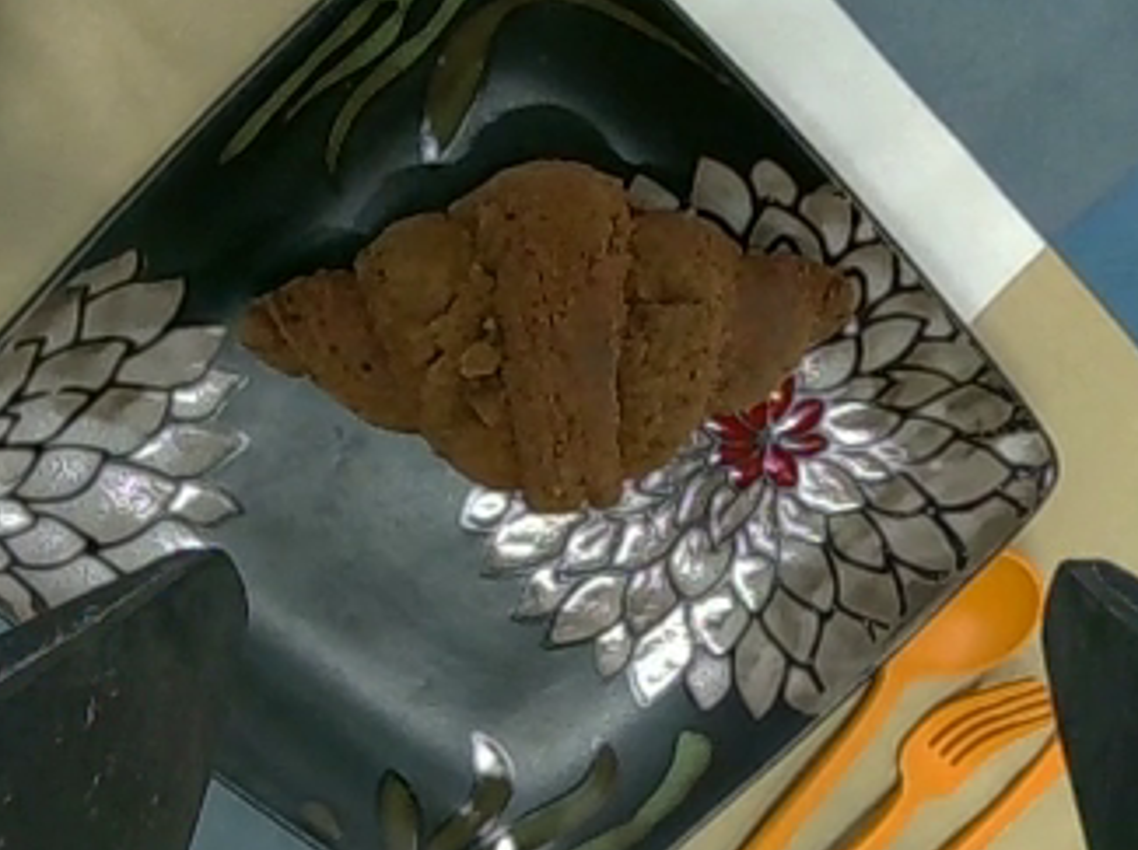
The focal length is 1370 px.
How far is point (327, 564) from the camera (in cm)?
31.3
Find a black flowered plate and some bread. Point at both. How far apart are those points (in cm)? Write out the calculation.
Black flowered plate: at (491, 701), depth: about 33.1 cm
Bread: at (554, 334), depth: about 26.4 cm
Offset in the image plane: about 8.7 cm
Depth offset = 33.1 - 26.4 = 6.7 cm
Straight-line distance = sqrt(offset in the image plane^2 + depth offset^2) = sqrt(8.7^2 + 6.7^2) = 11.0 cm
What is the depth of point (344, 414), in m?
0.304
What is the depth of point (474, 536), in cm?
31.8
